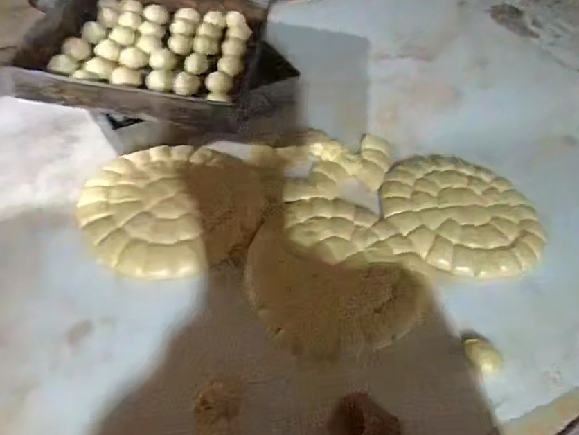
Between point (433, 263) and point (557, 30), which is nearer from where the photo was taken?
point (433, 263)

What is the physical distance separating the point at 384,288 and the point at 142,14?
2.702ft

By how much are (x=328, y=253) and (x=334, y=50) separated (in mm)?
734

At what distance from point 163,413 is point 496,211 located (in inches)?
25.54

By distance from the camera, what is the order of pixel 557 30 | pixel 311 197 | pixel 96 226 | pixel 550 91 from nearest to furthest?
pixel 96 226 → pixel 311 197 → pixel 550 91 → pixel 557 30

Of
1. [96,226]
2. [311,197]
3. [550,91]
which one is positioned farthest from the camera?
[550,91]

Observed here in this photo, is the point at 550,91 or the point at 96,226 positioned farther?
the point at 550,91

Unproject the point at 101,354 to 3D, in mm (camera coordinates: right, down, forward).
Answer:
(-252, 184, 622)

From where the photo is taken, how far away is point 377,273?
72.0 centimetres

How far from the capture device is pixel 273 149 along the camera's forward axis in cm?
90.8

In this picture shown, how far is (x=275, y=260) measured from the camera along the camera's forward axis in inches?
28.62

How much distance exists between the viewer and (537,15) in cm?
148.6

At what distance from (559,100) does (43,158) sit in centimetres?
121.7

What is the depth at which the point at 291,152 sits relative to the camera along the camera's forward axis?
2.995 feet

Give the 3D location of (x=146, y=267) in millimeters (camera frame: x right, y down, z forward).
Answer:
(-216, 75, 700)

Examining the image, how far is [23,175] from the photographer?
0.789 metres

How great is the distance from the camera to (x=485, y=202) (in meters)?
0.872

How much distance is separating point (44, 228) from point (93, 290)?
0.147 m

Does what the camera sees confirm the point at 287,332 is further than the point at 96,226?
No

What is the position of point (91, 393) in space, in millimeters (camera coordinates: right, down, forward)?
(-253, 225, 591)

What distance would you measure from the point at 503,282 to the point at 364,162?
0.328 metres

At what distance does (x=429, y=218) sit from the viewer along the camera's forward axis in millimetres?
816

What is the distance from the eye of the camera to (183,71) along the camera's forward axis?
3.045ft
